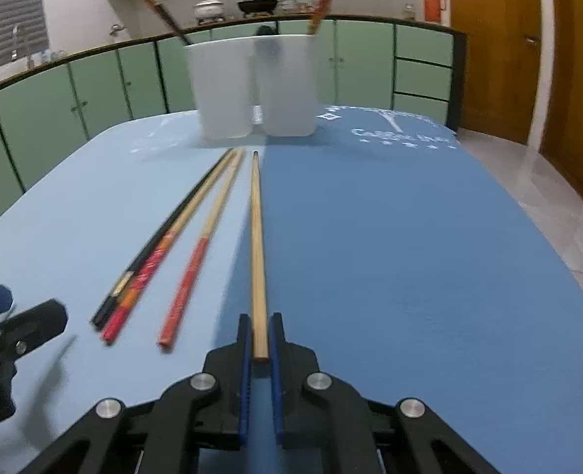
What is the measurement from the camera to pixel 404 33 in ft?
4.743

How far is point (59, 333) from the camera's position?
11.2 cm

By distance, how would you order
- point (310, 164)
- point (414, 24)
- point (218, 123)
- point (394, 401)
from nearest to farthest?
point (394, 401) < point (310, 164) < point (218, 123) < point (414, 24)

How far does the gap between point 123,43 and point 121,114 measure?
525 mm

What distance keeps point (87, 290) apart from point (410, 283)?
0.194m

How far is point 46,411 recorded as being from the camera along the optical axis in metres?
0.090

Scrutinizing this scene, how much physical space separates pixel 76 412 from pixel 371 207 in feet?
0.738

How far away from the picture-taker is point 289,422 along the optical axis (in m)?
0.064

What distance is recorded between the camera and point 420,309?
0.145 m

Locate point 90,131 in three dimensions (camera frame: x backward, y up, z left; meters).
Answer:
(-1.379, 0.626, 1.128)

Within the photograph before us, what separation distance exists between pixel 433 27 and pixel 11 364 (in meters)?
2.106

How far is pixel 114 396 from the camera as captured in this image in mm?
104

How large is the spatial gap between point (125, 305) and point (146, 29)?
310.6cm

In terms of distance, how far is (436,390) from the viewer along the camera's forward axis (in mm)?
108

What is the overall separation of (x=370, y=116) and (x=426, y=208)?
0.246 metres

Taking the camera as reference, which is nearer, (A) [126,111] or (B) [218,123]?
(B) [218,123]

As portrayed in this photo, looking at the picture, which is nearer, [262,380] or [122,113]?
[262,380]

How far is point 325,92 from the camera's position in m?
1.823

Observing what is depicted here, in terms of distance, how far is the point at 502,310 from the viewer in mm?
140

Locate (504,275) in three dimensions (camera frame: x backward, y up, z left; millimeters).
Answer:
(-162, -23, -141)

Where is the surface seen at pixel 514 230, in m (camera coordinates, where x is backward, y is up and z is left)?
(-0.200, 0.007, -0.186)

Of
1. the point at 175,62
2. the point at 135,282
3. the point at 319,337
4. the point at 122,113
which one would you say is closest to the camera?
the point at 319,337

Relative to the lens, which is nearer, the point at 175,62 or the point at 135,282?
the point at 135,282
